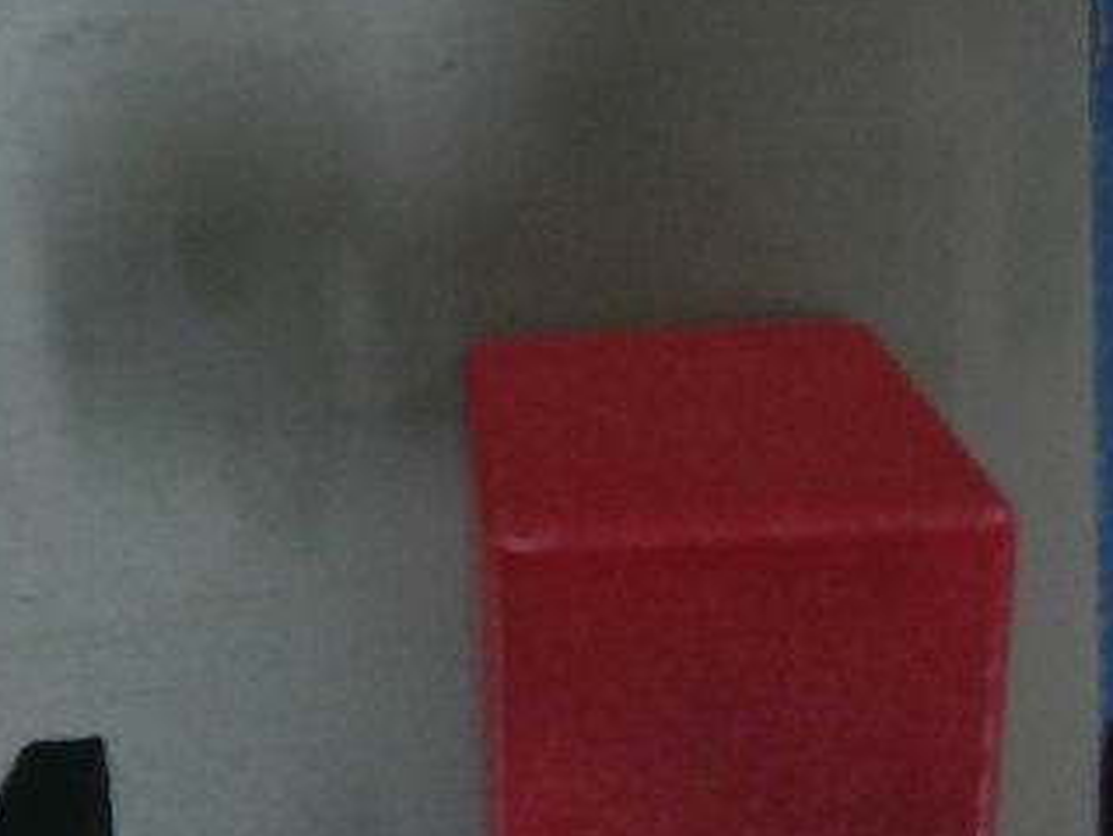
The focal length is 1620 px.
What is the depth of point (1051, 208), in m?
0.193
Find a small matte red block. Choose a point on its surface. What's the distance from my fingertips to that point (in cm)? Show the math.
Where the fingertips would meet: pixel (593, 766), depth ≈ 16.0 cm
Small matte red block: pixel (750, 554), depth ≈ 14.7 cm
Forward = object depth − fingertip depth = 14.7 − 16.0 = -1.3 cm
Right of the fingertips ≈ 1.3 cm
Down from the fingertips ≈ -2.4 cm
Distance = √(forward² + right² + down²) = √((-1.3)² + 1.3² + (-2.4)²) = 3.0 cm
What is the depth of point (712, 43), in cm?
18.5
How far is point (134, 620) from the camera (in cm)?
20.1
